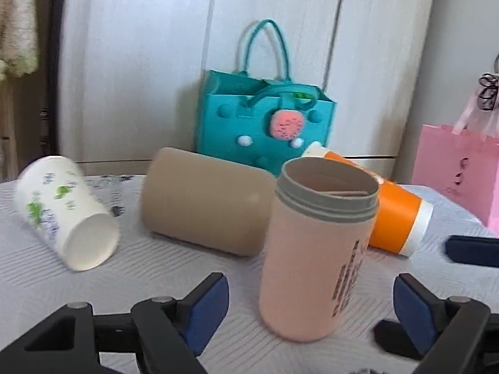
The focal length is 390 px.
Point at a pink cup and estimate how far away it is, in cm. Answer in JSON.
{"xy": [323, 210], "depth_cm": 20.3}
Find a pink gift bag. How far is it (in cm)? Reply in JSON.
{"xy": [468, 165], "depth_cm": 96.3}
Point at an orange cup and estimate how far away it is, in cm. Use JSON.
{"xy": [401, 224], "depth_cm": 35.8}
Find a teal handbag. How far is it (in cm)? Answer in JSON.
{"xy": [257, 123], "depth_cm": 80.8}
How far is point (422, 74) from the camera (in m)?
1.23
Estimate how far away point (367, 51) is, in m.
1.09
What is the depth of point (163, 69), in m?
0.85
